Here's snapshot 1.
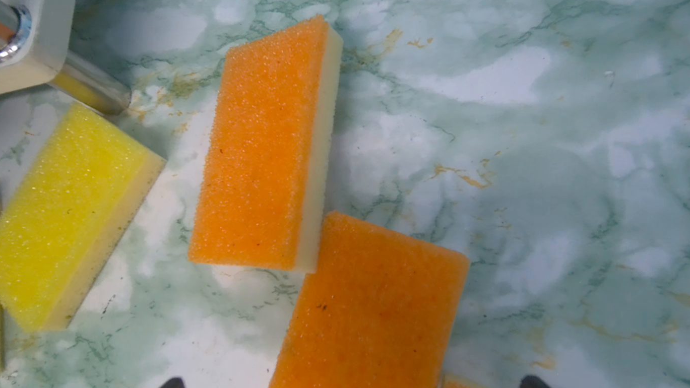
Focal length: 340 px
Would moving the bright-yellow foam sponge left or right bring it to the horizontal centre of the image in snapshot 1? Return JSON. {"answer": "right"}
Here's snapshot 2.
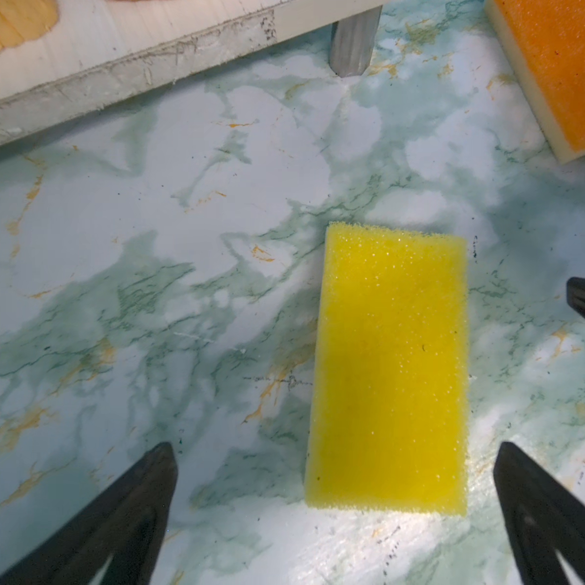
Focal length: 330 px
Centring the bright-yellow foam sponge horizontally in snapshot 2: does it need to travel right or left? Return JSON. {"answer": "left"}
